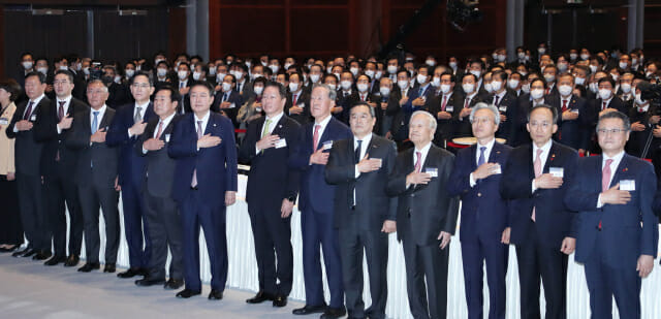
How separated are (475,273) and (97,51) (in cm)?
1858

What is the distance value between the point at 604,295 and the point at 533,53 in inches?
776

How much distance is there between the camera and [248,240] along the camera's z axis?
22.5 feet

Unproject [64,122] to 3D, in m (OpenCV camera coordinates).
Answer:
(-2.25, -0.31, 7.42)

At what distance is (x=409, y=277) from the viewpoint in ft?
18.1

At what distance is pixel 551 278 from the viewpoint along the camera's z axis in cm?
521

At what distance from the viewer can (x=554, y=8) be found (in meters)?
27.0

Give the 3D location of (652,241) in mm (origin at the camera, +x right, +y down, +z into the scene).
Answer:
(1749, 443, 4762)

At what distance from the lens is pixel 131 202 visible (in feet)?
23.4

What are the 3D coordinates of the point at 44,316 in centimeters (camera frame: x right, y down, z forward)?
(-201, 111, 617)

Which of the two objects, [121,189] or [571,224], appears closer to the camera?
[571,224]

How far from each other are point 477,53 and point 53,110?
66.8 ft

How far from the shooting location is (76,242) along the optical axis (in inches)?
302

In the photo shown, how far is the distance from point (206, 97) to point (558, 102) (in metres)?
5.79

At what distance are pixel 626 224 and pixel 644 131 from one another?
614 cm

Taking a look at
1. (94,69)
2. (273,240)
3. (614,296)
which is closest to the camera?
(614,296)

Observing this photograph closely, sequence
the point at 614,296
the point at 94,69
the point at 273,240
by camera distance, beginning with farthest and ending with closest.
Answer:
the point at 94,69, the point at 273,240, the point at 614,296

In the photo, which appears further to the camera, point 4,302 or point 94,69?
point 94,69

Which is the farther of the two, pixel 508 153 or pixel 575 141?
pixel 575 141

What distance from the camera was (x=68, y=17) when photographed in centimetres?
2178

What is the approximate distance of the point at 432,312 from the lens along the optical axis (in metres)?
5.50

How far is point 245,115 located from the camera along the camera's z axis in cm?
1273

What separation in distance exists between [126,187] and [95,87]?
91 centimetres
